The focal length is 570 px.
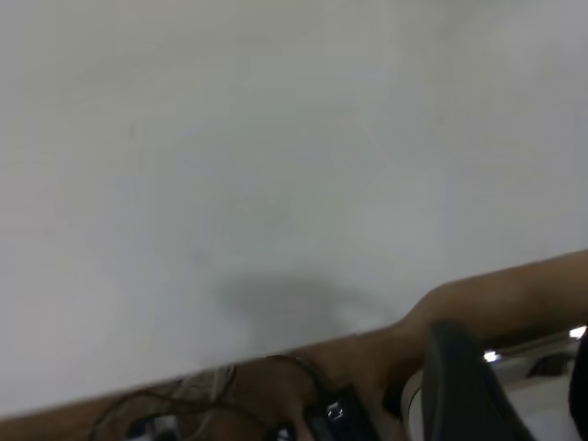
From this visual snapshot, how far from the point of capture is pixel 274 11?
53.7cm

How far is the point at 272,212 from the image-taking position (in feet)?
1.724

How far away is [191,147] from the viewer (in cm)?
53.5

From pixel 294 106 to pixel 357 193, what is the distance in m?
0.099

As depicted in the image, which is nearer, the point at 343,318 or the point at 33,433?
the point at 343,318

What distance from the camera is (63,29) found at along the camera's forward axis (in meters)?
0.549

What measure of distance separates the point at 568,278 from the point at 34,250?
0.482m

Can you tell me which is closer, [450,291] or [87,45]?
[450,291]

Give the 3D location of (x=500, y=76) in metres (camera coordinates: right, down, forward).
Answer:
(0.185, -0.129, 0.520)

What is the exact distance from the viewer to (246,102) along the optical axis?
1.752ft

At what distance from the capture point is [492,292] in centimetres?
51.2

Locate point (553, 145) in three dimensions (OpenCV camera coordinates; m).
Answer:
(0.230, -0.067, 0.513)

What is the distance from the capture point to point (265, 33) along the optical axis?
0.537 m

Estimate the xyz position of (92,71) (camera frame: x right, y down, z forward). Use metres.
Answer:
(-0.187, -0.138, 0.545)

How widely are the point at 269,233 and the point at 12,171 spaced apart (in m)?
0.246

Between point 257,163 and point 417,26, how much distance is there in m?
0.191

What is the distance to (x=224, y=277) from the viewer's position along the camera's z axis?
524 mm

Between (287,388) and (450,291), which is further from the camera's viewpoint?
(287,388)

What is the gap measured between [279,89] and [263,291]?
18.5cm

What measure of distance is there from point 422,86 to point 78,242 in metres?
0.345

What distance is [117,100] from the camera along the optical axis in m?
0.542
